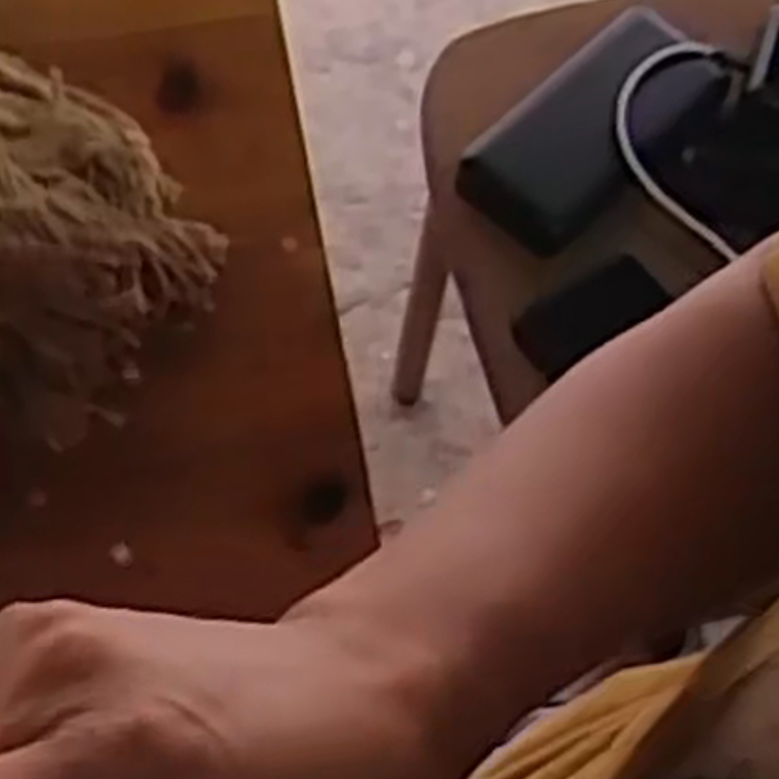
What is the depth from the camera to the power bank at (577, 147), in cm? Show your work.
Edges: (490, 221), (681, 32)
Physical size across the line of sight: about 14.7 cm
Apparent size = sqrt((681 - 490)^2 + (221 - 32)^2) = 269 px
Focal length: about 1430 px
Depth = focal length * physical size / apparent size = 1430 * 14.7 / 269 = 78.1 cm
